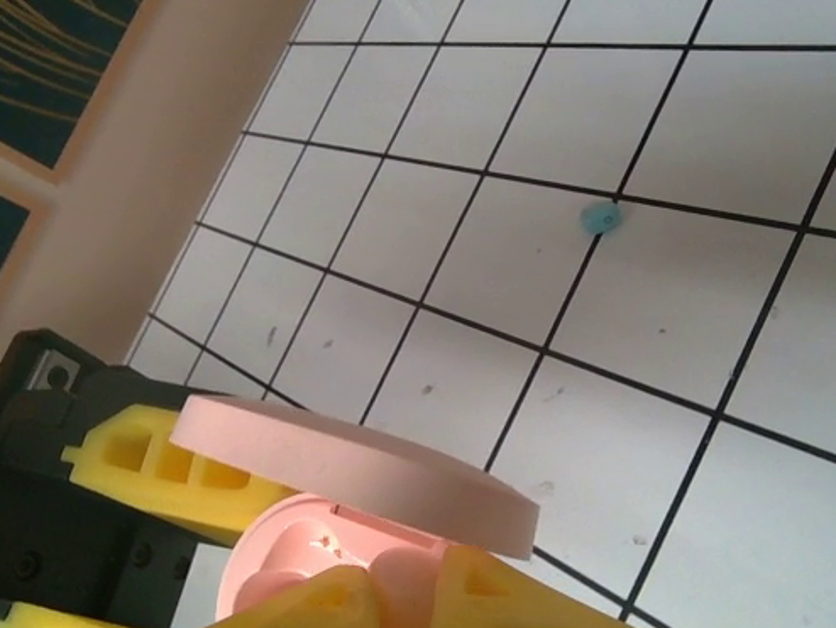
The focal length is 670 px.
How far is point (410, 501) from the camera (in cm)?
8.8
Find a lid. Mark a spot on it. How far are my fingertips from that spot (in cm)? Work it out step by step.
Where the fingertips would meet: at (405, 595), depth ≈ 9.3 cm
Lid: at (393, 478), depth ≈ 8.7 cm
Ahead = object depth - fingertip depth = 8.7 - 9.3 = -0.6 cm
Right of the fingertips ≈ -0.2 cm
Down from the fingertips ≈ -1.8 cm
Distance = √(ahead² + right² + down²) = √((-0.6)² + (-0.2)² + (-1.8)²) = 1.9 cm
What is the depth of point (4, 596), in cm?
14.2
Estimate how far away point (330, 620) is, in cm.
7.2
